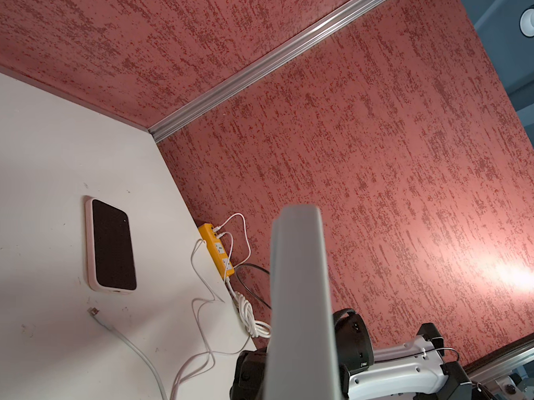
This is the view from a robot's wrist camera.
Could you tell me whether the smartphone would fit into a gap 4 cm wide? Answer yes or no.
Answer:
No.
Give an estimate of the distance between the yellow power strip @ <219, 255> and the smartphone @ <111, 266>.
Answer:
36.8 cm.
